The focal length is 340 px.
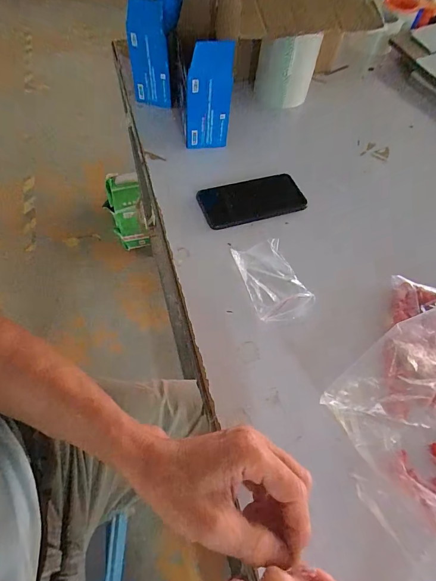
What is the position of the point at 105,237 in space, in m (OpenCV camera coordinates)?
(-0.485, -0.228, 1.453)

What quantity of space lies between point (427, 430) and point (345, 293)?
0.603 ft

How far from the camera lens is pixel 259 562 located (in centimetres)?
21.5

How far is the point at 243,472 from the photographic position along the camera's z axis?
0.228 meters

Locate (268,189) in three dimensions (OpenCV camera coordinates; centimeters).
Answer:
(7.9, -15.6, 52.0)

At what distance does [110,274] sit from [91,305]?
0.157 metres

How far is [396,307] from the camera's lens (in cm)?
43.1

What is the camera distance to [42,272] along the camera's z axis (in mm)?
1456

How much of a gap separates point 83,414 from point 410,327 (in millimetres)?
349

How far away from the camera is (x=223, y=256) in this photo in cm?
46.2

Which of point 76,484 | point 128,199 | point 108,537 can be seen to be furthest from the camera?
point 128,199

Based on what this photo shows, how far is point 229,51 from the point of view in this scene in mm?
495

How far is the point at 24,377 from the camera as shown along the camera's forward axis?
11.73 inches

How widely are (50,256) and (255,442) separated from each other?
1.511 m

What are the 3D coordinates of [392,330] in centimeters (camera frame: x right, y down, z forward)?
(19.5, 4.5, 37.5)

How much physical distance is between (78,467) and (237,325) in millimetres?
262

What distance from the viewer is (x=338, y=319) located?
1.427 ft

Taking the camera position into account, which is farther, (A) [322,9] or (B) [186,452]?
(A) [322,9]

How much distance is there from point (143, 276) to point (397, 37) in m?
1.079

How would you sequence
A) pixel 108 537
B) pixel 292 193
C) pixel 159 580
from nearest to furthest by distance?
1. pixel 292 193
2. pixel 108 537
3. pixel 159 580

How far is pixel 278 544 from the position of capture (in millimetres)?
223

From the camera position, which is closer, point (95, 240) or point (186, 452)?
point (186, 452)

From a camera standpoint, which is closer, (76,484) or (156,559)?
(76,484)
